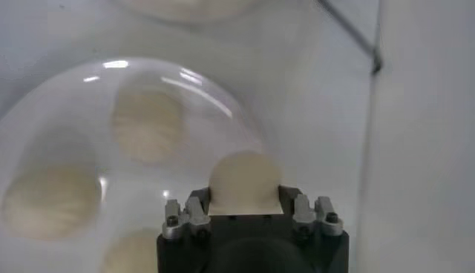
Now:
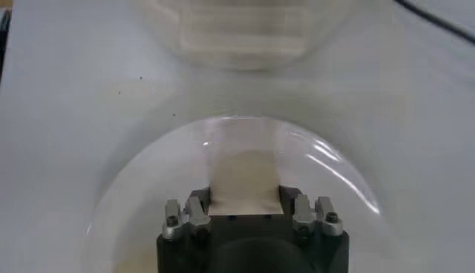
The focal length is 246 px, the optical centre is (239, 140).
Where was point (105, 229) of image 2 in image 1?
[11, 146]
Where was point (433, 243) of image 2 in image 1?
[305, 186]
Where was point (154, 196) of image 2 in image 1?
[66, 121]
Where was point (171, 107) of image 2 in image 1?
[93, 42]
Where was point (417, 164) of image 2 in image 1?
[304, 125]
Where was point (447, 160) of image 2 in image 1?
[327, 125]
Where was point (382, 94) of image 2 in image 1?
[287, 64]
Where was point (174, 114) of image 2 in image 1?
[95, 49]
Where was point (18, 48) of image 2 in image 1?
out of view
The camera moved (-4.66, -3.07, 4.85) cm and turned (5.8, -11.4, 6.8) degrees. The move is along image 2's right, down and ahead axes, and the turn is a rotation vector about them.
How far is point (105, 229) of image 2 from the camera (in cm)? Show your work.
Match in image 1: (11, 146)
Lens distortion: small
Without the rotation = (11, 146) rotated by (-5.8, 11.4, -6.8) degrees = (90, 189)
Shift in y = 189 − 229 = -40 px
Pixels from centre = 189 − 140 = 49 px
Depth = (focal length × move down − pixels from centre × move ahead) ÷ shift = (246 × (-3.07) − 49 × 4.85) ÷ (-40) = (-755.22 − 237.65) ÷ (-40) = -992.87 ÷ (-40) = 24.8 cm
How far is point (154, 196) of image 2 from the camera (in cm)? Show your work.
Match in image 1: (66, 121)
Lens distortion: small
Without the rotation = (66, 121) rotated by (-5.8, 11.4, -6.8) degrees = (131, 162)
Shift in y = 162 − 196 = -34 px
Pixels from centre = 162 − 140 = 22 px
Depth = (focal length × move down − pixels from centre × move ahead) ÷ shift = (246 × (-3.07) − 22 × 4.85) ÷ (-34) = (-755.22 − 106.7) ÷ (-34) = -861.92 ÷ (-34) = 25.4 cm
